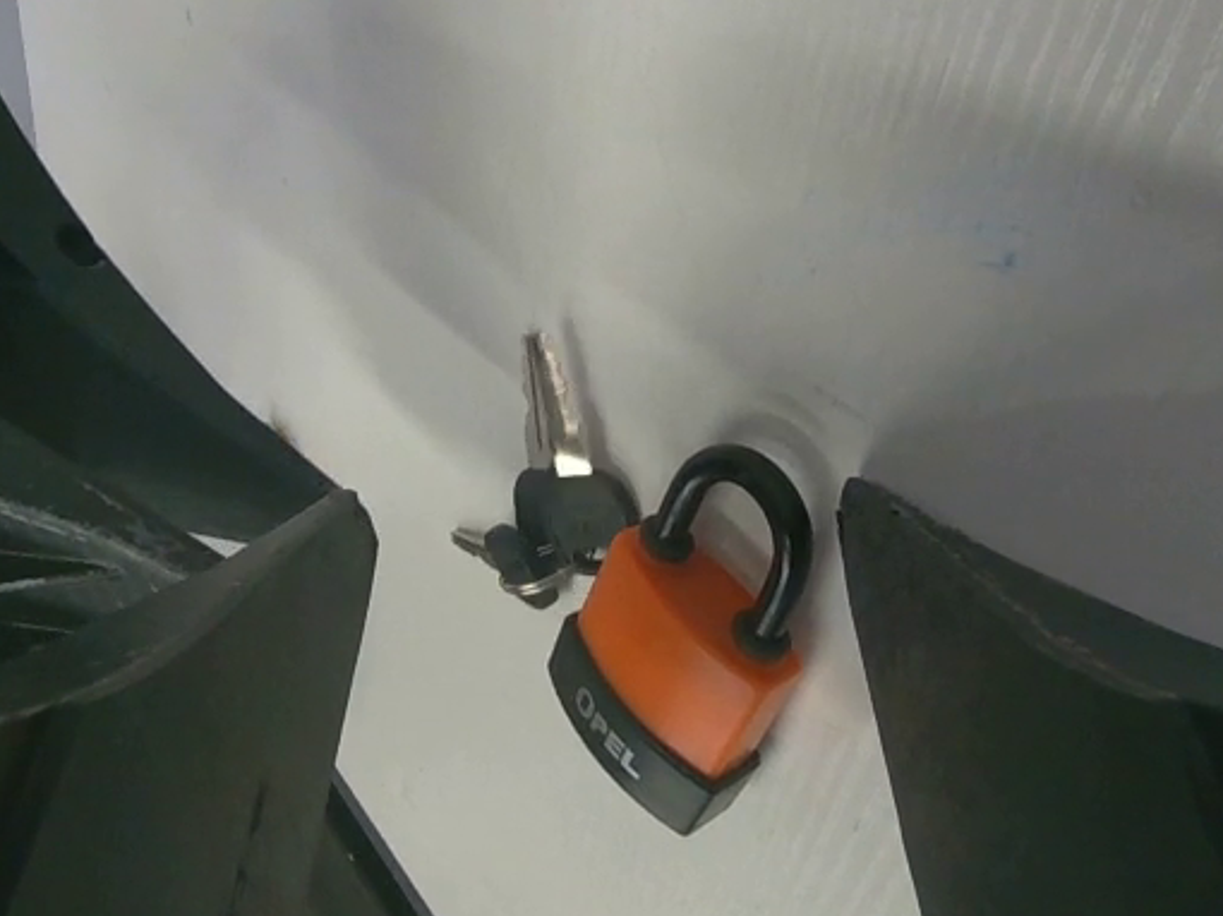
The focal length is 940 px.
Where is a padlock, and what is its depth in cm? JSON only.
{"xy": [672, 670], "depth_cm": 16.8}
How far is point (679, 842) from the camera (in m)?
0.211
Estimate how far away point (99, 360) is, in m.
0.174
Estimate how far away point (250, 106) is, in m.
0.309
